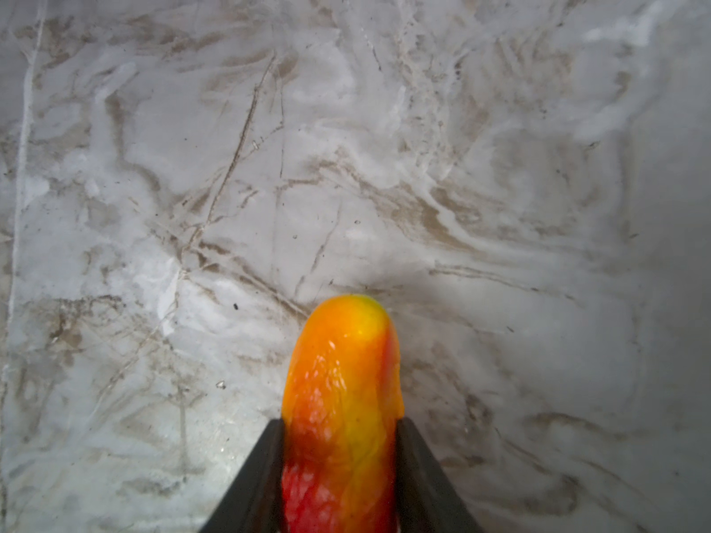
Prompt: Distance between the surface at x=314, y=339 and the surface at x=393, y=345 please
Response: roughly 2.4 cm

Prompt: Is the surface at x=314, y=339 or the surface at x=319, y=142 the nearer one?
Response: the surface at x=314, y=339

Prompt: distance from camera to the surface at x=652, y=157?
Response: roughly 12.5 cm

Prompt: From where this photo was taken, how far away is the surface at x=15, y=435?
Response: roughly 13.4 cm

